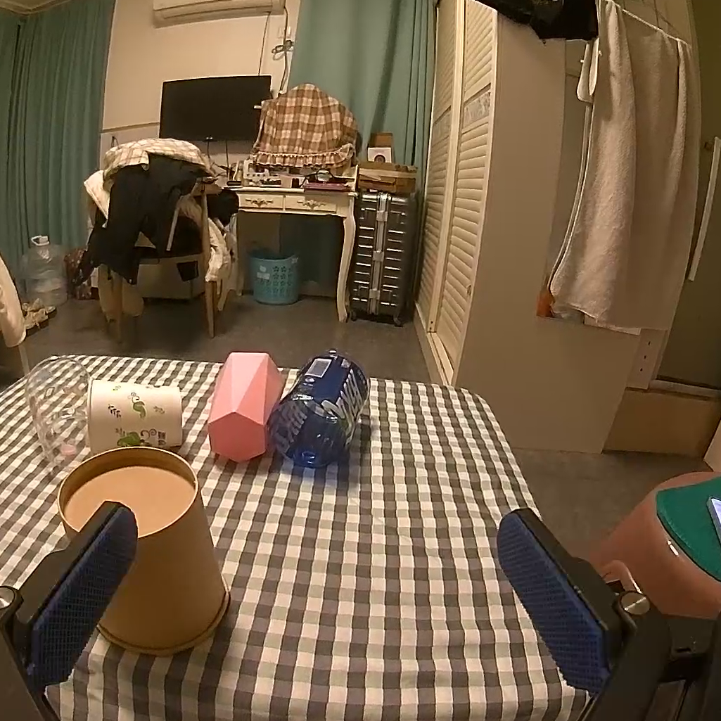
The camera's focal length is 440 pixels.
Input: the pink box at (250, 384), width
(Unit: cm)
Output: 5.1
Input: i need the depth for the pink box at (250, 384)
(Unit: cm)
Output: 37.4
